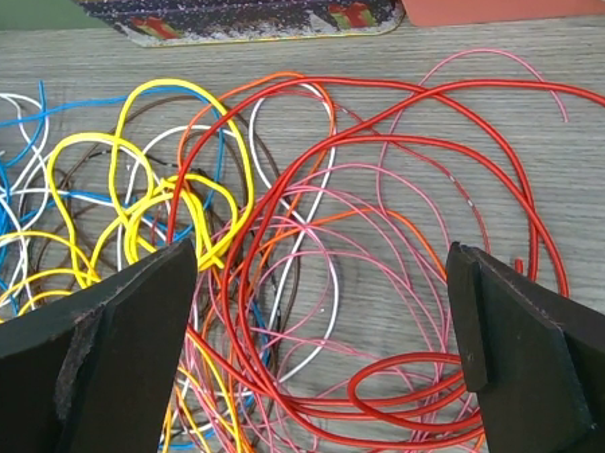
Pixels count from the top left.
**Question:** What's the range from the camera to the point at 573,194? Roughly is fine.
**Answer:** 0.23 m.

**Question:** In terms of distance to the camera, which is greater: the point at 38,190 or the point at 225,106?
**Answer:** The point at 38,190.

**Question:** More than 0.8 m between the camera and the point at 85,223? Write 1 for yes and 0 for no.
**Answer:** 0

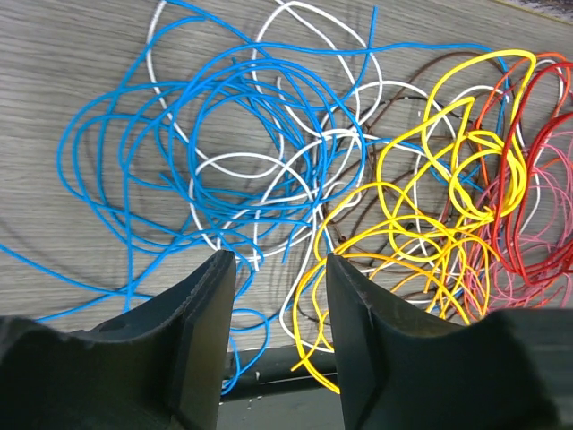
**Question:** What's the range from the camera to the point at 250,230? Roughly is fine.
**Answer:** 0.21 m.

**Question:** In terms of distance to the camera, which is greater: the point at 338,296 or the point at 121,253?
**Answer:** The point at 121,253.

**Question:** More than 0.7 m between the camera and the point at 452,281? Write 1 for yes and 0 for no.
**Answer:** 0

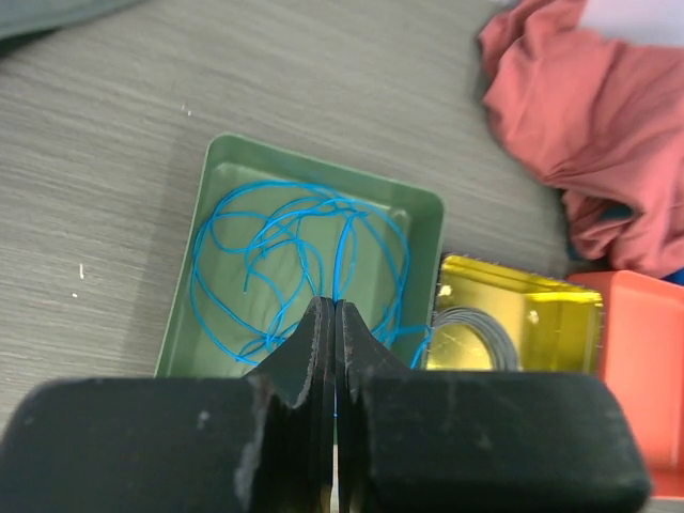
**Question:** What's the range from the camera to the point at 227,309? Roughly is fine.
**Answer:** 0.32 m.

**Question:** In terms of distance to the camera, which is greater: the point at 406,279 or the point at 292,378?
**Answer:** The point at 406,279.

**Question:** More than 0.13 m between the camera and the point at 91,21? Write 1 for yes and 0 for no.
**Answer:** 1

